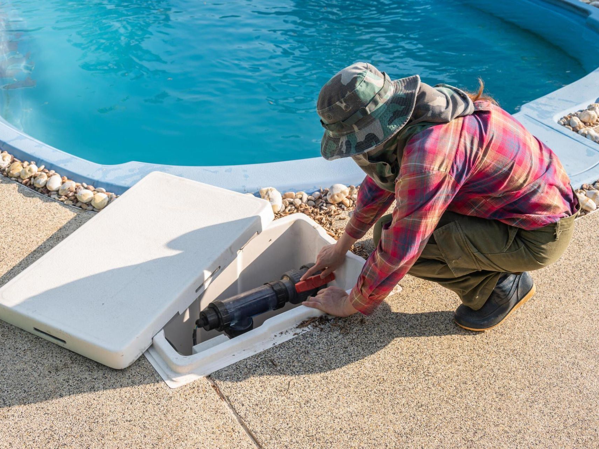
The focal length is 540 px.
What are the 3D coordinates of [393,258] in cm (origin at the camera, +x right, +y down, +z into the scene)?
(30, 11, 171)

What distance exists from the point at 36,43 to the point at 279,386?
5.54 m

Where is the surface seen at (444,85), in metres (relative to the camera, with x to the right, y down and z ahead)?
(0.48, -0.47, 1.81)

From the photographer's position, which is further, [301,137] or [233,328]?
[301,137]

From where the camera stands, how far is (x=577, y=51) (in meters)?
5.78

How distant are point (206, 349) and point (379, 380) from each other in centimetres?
64

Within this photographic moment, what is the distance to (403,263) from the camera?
172 cm

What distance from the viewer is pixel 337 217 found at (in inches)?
114

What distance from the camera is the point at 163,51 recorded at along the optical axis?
5.92 m

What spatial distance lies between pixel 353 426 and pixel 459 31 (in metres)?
5.90

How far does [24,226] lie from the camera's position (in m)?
2.68

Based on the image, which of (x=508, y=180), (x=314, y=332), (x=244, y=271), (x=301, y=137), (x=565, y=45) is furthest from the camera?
(x=565, y=45)

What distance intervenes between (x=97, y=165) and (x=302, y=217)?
1.39 metres

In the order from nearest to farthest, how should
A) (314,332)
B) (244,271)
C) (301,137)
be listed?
(314,332)
(244,271)
(301,137)

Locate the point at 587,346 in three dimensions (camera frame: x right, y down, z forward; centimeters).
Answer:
(112, 48, 212)

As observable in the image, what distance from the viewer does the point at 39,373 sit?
1.90 metres

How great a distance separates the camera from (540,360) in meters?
2.05

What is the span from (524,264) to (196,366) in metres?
1.23

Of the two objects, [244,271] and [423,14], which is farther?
[423,14]

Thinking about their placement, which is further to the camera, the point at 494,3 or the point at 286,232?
the point at 494,3

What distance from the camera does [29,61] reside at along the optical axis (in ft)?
18.2

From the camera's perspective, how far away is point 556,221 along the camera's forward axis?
6.18 ft

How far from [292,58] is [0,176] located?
11.8ft
